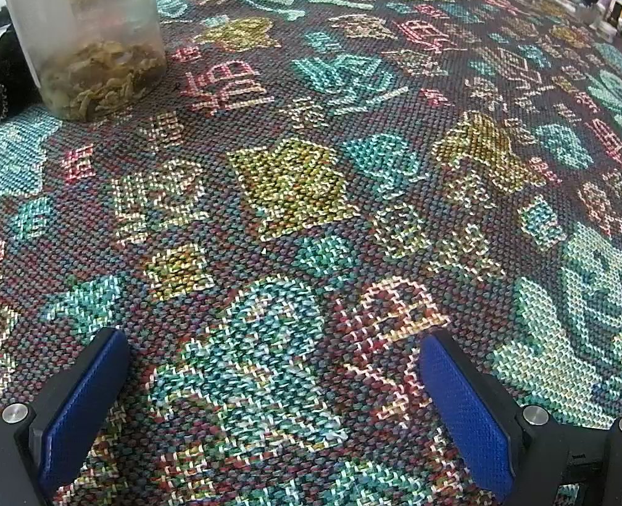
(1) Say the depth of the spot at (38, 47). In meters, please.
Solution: 0.129 meters
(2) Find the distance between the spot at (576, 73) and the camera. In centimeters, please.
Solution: 24.7 centimeters
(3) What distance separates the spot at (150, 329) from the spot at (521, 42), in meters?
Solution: 0.356 meters
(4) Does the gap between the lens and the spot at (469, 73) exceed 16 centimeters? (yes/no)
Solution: yes
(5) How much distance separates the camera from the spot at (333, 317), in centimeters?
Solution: 11.8 centimeters
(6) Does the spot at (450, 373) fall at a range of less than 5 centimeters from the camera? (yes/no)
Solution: no
